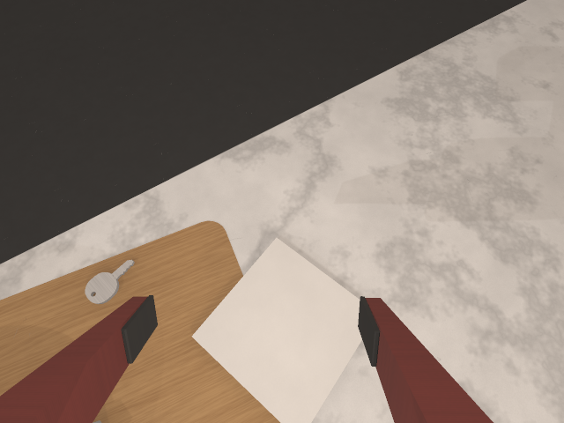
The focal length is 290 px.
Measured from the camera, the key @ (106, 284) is 24 cm away.
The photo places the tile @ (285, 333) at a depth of 22 cm.
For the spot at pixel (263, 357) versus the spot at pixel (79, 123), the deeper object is the spot at pixel (79, 123).
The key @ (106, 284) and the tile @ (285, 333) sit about 15 cm from each other.
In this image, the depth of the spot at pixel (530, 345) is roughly 22 cm.
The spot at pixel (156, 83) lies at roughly 137 cm from the camera.
